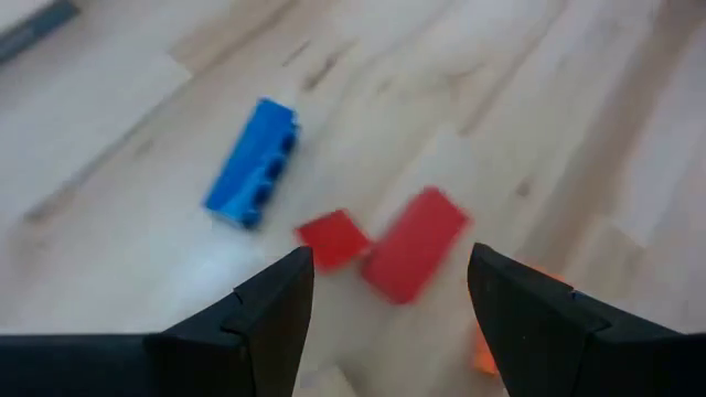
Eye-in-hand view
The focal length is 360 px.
[request] If columns are counted from the image's left edge, is the smooth red block at pixel [413, 248]'s column number minus the blue studded block at pixel [256, 163]'s negative or positive?
[reply] positive
[request] Seen by the camera, which item is not farther left, the smooth red block at pixel [413, 248] or the blue studded block at pixel [256, 163]?
[reply] the smooth red block
[request] Were the photo printed and hung upside down on a wall, which of the smooth red block at pixel [413, 248] or the blue studded block at pixel [256, 163] would be seen nearer the ceiling?
[reply] the smooth red block
